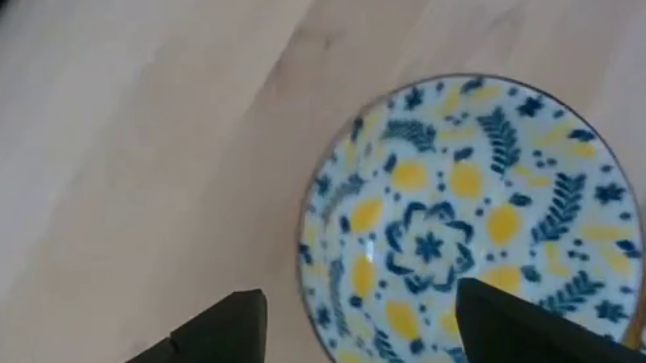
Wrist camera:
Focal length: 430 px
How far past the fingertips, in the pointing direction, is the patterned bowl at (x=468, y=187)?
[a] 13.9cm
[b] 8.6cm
[b]
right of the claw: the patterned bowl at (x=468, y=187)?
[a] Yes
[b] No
[a]
